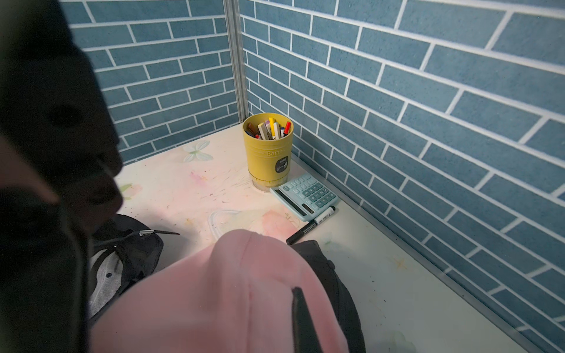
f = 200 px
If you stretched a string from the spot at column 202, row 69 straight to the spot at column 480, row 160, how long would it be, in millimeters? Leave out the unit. 727
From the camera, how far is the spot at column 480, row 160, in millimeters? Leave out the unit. 301
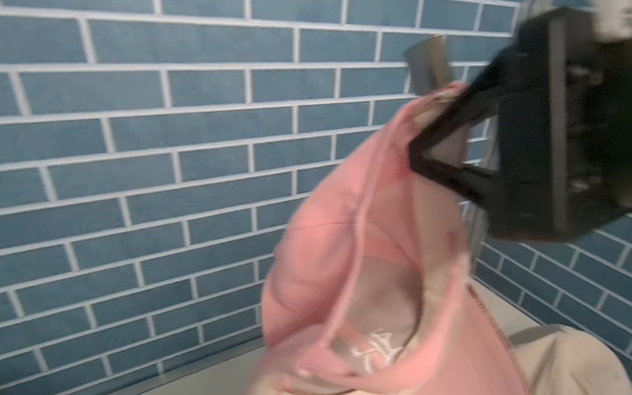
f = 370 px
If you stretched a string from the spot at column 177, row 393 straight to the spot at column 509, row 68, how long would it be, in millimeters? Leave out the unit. 523
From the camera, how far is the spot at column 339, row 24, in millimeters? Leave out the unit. 496
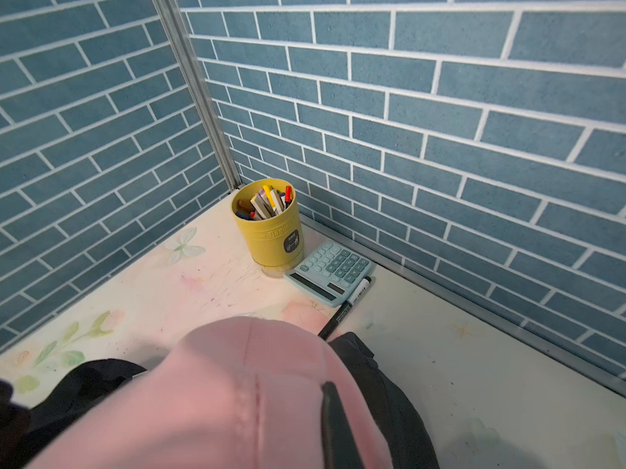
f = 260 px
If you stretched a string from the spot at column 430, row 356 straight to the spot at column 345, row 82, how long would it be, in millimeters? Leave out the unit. 417
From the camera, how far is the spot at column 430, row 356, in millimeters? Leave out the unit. 413
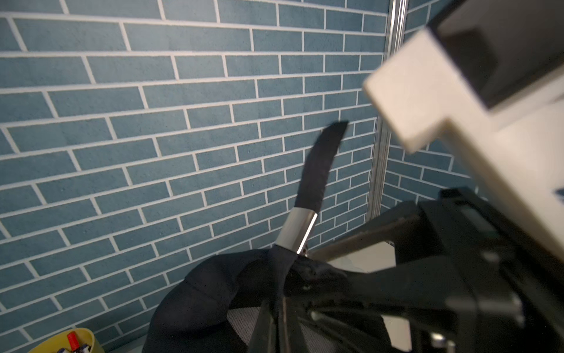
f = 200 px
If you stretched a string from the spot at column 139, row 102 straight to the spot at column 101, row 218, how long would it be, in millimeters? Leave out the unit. 211
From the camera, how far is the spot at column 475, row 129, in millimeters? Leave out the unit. 51
